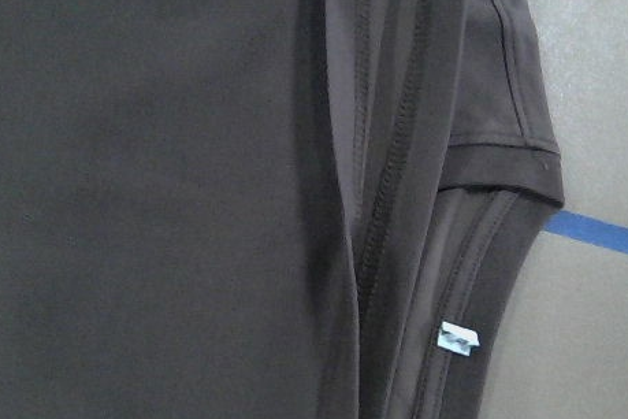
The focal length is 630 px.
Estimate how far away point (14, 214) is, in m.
0.224
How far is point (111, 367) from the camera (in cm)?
21.8
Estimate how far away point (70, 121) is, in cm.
23.1
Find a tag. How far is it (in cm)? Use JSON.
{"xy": [454, 338], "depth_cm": 22.9}
